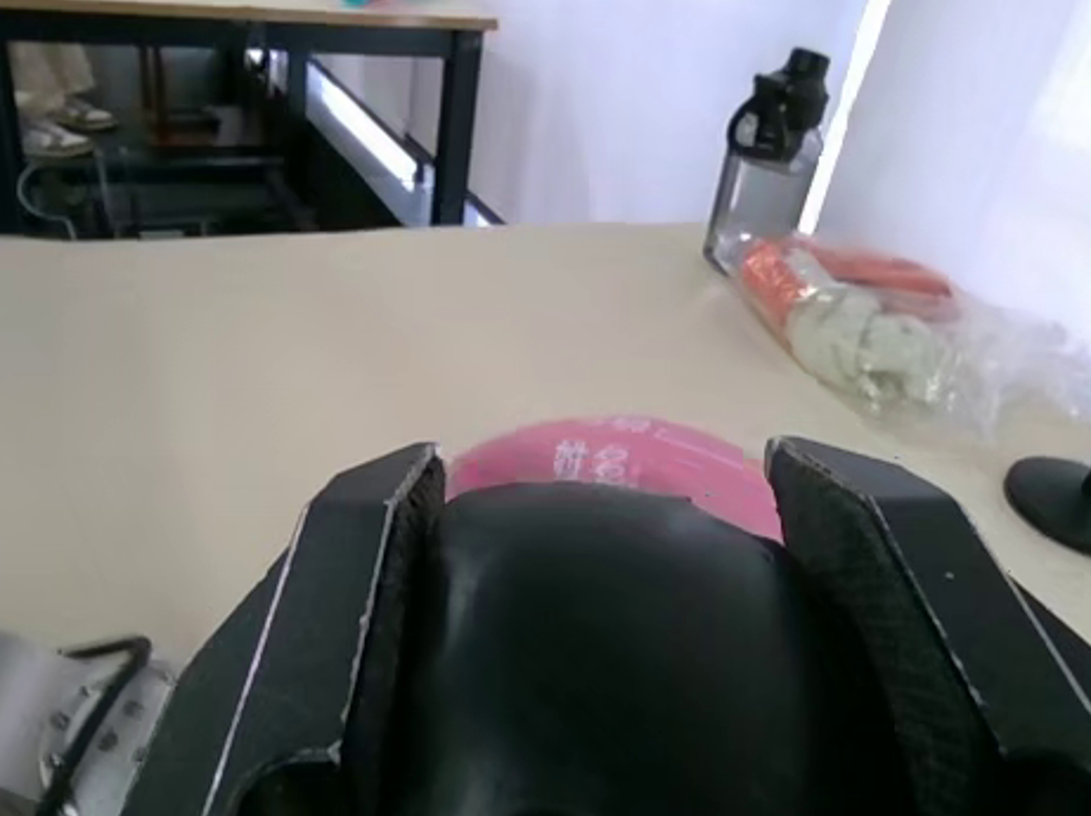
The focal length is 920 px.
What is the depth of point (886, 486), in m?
0.08
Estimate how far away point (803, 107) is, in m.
0.79
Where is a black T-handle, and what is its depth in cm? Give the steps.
Pixel: (637, 729)
Endpoints: (401, 736), (893, 736)
Span in pixels = 893 − 401 = 492 px
Actual span ≈ 3.6 cm
Distance = focal length × actual span / span in pixels = 920 × 3.6 / 492 = 6.7 cm
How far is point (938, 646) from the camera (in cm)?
6.1
